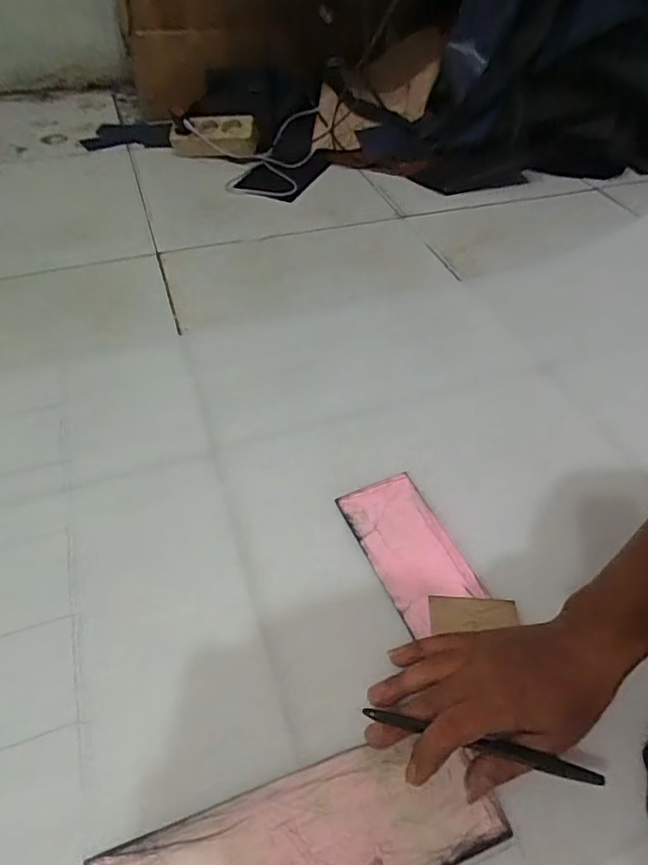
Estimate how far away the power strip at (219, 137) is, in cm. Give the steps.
Edges: (169, 136), (257, 136)
Actual span parallel to the image plane ~ 15.8 cm
Apparent span = 257 - 169 = 88 px
Focal length ~ 530 px
Depth = focal length * actual span / apparent span = 530 * 15.8 / 88 = 95.2 cm
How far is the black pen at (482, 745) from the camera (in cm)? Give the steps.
Edges: (365, 707), (604, 779)
Actual span parallel to the image plane ~ 16.2 cm
Apparent span = sqrt((604 - 365)**2 + (779 - 707)**2) = 250 px
Depth = focal length * actual span / apparent span = 530 * 16.2 / 250 = 34.3 cm
